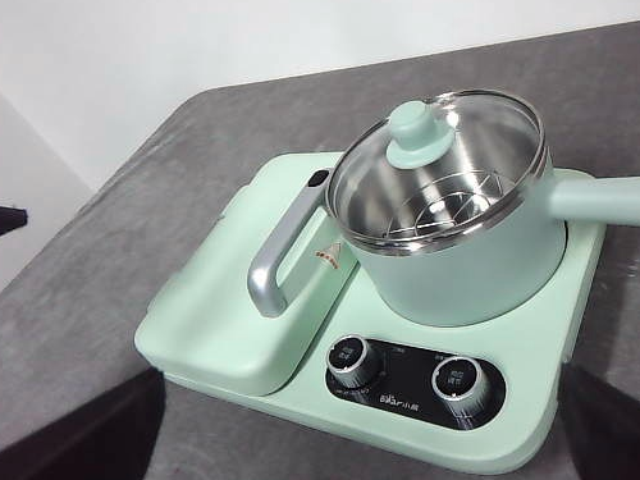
<question>Ranking the curved steel handle at pixel column 269, row 252 and pixel column 629, row 392 by distance from the camera, which comes out farther?</question>
<answer>The curved steel handle at pixel column 269, row 252</answer>
<question>Less than 200 mm between the lens and pixel column 426, row 287?</question>
<answer>No</answer>
<question>What is the depth value of pixel column 618, row 45?</question>
<answer>632 mm</answer>
<question>What's the as-the-crow-flies distance from pixel column 629, row 392 to the curved steel handle at pixel column 269, row 252?</question>
<answer>273 mm</answer>
